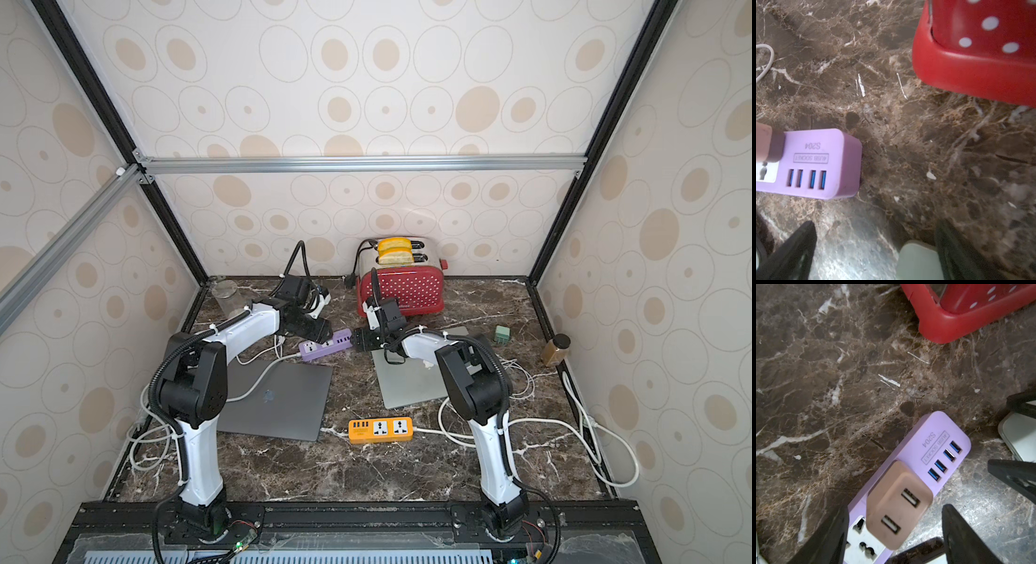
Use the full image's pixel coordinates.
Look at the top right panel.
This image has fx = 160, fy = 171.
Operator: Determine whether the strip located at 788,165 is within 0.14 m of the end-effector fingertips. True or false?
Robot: true
